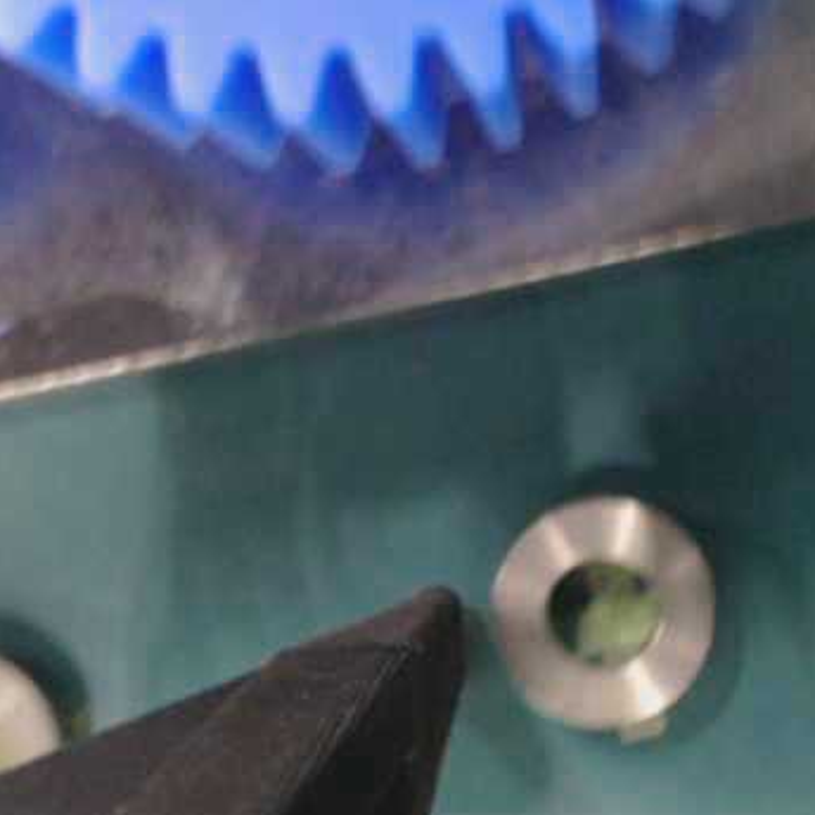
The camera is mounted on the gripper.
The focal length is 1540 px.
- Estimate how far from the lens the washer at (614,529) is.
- Around 161 millimetres.
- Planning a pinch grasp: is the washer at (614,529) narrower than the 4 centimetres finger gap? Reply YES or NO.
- YES
